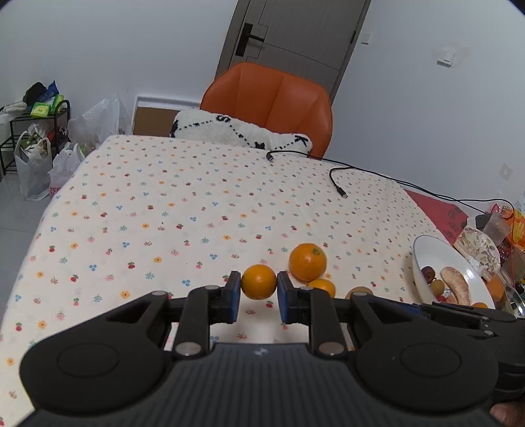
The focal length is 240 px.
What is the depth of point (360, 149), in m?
1.394
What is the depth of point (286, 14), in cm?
116.9
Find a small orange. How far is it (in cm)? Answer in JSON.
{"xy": [258, 280], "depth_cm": 14.5}
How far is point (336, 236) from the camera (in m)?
0.322
